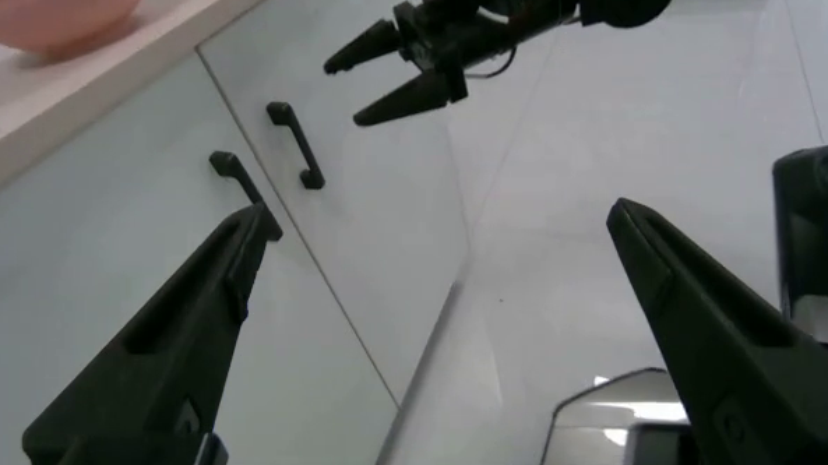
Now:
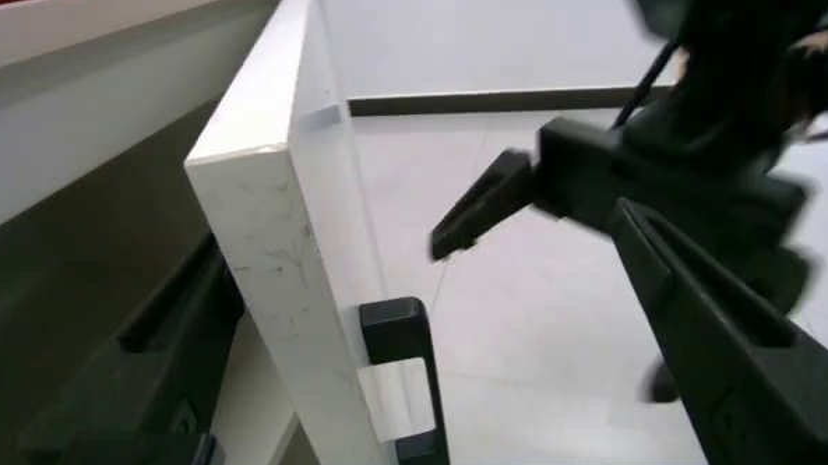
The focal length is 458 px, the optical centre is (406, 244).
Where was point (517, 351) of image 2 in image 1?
[575, 211]
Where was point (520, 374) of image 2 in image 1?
[574, 228]
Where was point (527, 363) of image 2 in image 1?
[581, 220]
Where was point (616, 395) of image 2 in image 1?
hidden
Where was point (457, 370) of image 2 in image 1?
[522, 223]
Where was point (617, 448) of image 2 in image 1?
hidden
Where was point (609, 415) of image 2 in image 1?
hidden
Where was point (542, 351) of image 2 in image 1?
[597, 212]
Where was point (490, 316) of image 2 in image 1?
[556, 184]
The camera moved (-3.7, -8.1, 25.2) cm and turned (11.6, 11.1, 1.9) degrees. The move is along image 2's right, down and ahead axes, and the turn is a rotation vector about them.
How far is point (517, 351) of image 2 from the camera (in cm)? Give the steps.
In image 1: (575, 211)
Lens distortion: small
Without the rotation = (575, 211) rotated by (-11.6, -11.1, -1.9) degrees = (481, 300)
Disparity in y = 300 - 351 = -51 px
Pixels from centre = 300 - 244 = 56 px
Depth = (focal length · move down - pixels from centre · move ahead) / disparity = (458 · (-8.1) - 56 · 25.2) / (-51) = (-3709.8 - 1411.2) / (-51) = -5121 / (-51) = 100.4 cm
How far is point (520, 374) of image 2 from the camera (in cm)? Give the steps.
In image 1: (574, 228)
Lens distortion: small
Without the rotation = (574, 228) rotated by (-11.6, -11.1, -1.9) degrees = (481, 316)
Disparity in y = 316 - 374 = -58 px
Pixels from centre = 316 - 244 = 72 px
Depth = (focal length · move down - pixels from centre · move ahead) / disparity = (458 · (-8.1) - 72 · 25.2) / (-58) = (-3709.8 - 1814.4) / (-58) = -5524.2 / (-58) = 95.2 cm
